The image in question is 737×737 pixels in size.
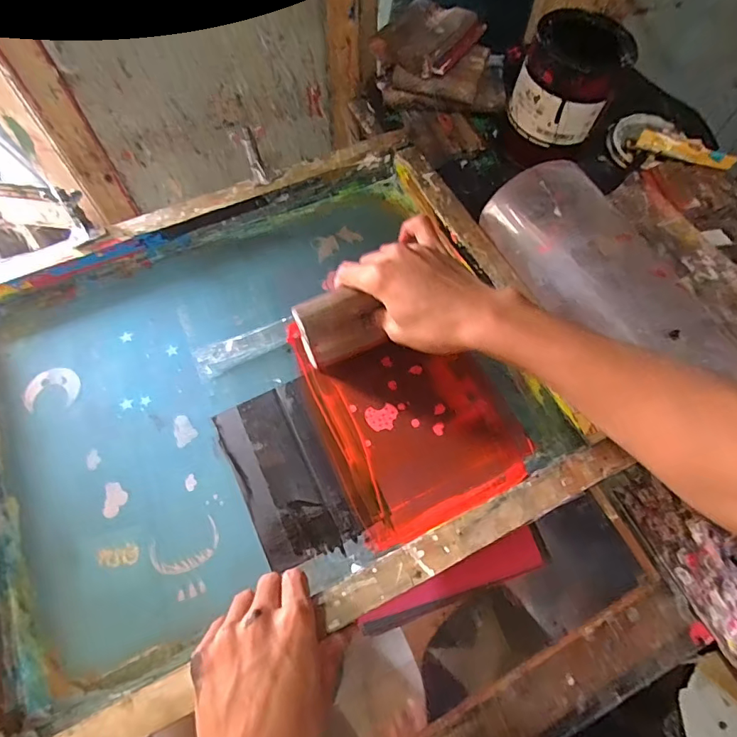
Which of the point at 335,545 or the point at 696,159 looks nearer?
the point at 335,545

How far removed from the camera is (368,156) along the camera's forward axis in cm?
55.8

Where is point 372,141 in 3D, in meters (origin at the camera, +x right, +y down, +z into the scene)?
(0.005, -0.273, 0.567)

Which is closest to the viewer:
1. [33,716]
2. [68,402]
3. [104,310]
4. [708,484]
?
[708,484]

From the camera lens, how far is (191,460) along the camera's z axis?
437 millimetres

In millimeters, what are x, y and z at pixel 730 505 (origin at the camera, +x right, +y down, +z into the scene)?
(211, 80, 275)

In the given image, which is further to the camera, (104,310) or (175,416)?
(104,310)

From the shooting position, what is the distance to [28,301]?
0.50m

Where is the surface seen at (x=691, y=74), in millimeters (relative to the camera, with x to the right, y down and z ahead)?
(577, -525, 832)

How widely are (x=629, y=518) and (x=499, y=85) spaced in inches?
21.22

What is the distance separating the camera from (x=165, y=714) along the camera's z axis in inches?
12.83

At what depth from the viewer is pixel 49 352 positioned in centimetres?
48.8

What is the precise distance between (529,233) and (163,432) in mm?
396

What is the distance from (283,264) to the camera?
531 mm

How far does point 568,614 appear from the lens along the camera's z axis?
2.000 ft

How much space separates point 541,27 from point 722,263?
314mm

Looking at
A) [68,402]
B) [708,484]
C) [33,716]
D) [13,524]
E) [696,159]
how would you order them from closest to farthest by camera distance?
1. [708,484]
2. [33,716]
3. [13,524]
4. [68,402]
5. [696,159]

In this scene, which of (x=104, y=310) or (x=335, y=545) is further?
(x=104, y=310)

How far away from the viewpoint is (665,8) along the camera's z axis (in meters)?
0.77

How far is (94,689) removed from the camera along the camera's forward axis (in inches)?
14.35

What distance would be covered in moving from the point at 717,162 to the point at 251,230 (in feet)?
1.85

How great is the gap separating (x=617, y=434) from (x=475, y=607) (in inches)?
9.12

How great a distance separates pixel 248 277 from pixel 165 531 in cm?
26.8
